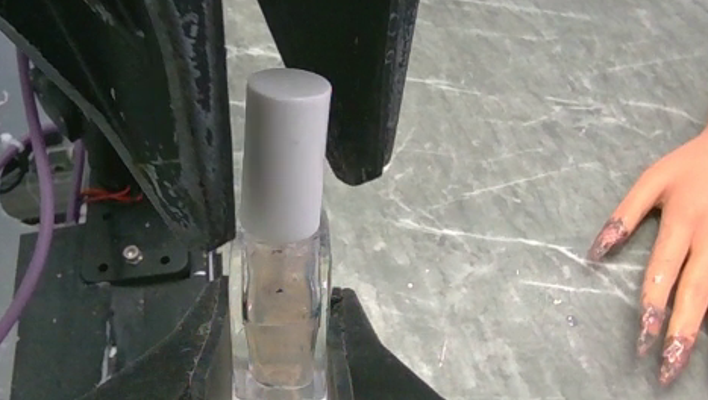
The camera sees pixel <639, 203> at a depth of 426 millimetres.
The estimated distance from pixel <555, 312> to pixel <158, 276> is 247 millimetres.
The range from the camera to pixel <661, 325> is 395 millimetres.
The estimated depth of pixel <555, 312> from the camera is 405 millimetres.
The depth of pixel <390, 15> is 120 millimetres.
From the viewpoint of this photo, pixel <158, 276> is 411 millimetres away.
